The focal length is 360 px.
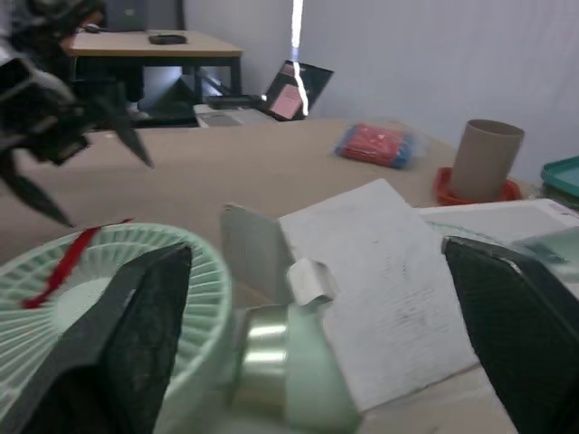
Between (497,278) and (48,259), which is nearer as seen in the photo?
(497,278)

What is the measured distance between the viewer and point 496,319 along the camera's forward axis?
0.249ft

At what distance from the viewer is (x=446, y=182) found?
51.8 centimetres

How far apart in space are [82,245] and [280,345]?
0.14 metres

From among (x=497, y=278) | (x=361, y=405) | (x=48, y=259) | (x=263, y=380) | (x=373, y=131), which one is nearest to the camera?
(x=497, y=278)

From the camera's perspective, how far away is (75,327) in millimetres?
61

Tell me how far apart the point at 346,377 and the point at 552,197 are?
384mm

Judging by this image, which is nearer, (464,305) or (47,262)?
(464,305)

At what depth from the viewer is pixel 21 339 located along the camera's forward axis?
6.59 inches

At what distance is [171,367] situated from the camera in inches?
3.15

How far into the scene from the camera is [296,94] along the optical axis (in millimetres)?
1053

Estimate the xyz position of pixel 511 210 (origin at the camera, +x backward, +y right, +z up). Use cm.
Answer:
(-28.5, 18.0, 0.8)

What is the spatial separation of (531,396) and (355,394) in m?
0.09

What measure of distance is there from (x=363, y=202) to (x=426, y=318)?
0.10 m

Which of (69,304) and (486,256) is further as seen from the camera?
(69,304)

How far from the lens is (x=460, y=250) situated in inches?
3.56

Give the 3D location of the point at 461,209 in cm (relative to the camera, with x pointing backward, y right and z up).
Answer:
(-28.2, 13.7, 0.9)

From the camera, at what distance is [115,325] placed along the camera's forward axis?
0.06 m

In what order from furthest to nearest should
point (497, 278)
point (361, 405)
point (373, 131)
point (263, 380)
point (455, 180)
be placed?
point (373, 131)
point (455, 180)
point (263, 380)
point (361, 405)
point (497, 278)

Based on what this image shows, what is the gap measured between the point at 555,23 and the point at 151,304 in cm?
82.9

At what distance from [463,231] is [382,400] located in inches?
6.14

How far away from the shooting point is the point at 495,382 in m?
0.08

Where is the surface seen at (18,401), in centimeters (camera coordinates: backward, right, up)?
(-5.4, -4.1, -2.7)
